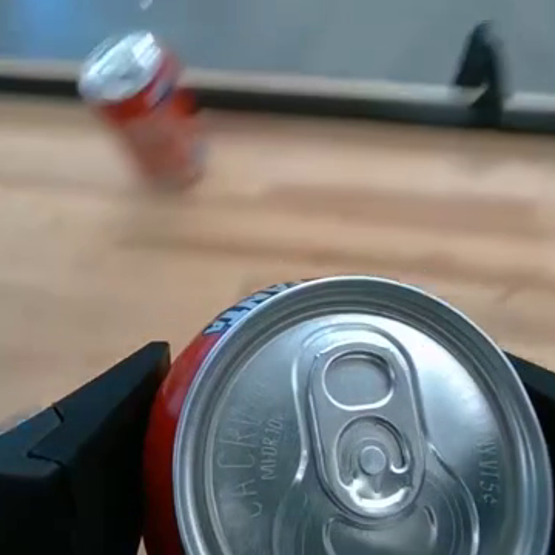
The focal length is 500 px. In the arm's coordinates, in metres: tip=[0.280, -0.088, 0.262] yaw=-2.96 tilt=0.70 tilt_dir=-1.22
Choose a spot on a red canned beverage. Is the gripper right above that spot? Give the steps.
Red canned beverage: pixel (346, 417)
Spot straight below the gripper: (333, 362)
Gap right in the image: about 0.004 m
Gap up in the image: about -0.014 m
Image right, in the arm's axes = (cos(yaw), sin(yaw)) = (cos(-2.96), sin(-2.96)) = (-0.984, -0.181)
Image up, in the arm's axes = (-sin(yaw), cos(yaw)) = (0.181, -0.984)
Move = gap right * image right + gap up * image up = 0.004 * (-0.984, -0.181) + (-0.014) * (0.181, -0.984) = (-0.006, 0.013) m
Target = tip + move = (0.280, -0.088) + (-0.006, 0.013) = (0.274, -0.075) m
Distance to move = sqrt((-0.006)^2 + 0.013^2) = 0.014 m
Lined up (within 0.02 m)? 0.014 < 0.02, so yes
